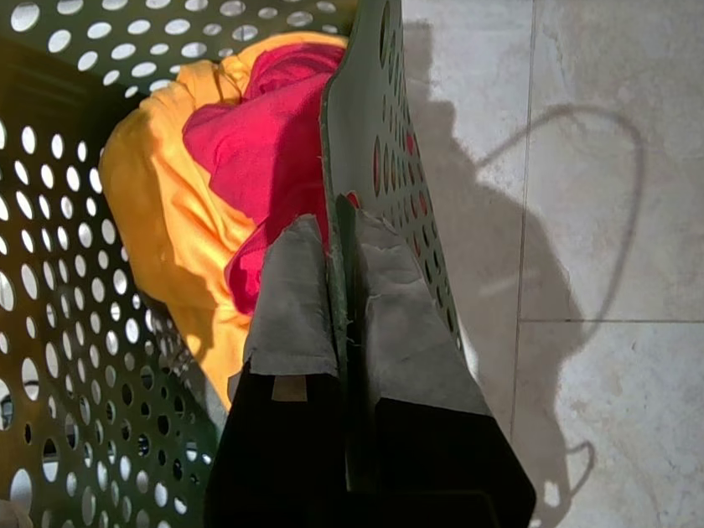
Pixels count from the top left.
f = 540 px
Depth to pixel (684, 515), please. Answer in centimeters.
76.1 centimeters
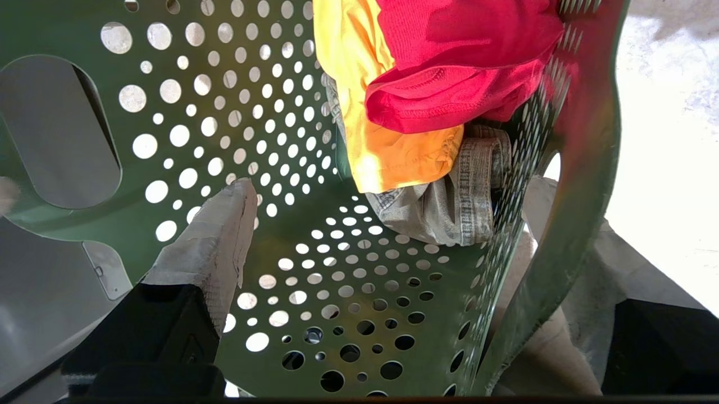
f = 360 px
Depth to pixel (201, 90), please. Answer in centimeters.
30.0 centimeters
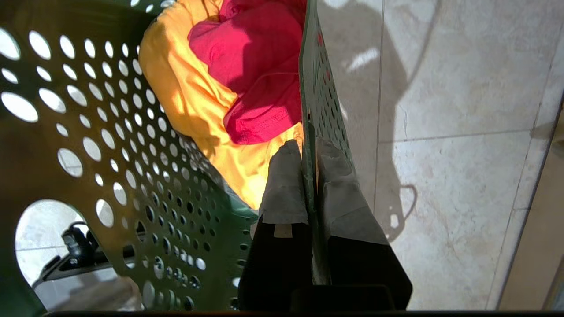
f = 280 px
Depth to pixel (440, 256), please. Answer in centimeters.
74.4 centimeters
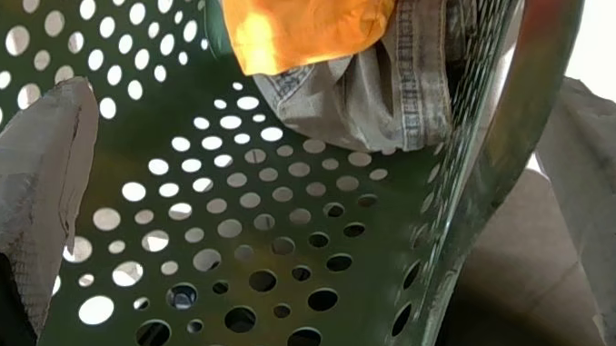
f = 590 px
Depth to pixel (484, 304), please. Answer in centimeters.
57.6 centimeters
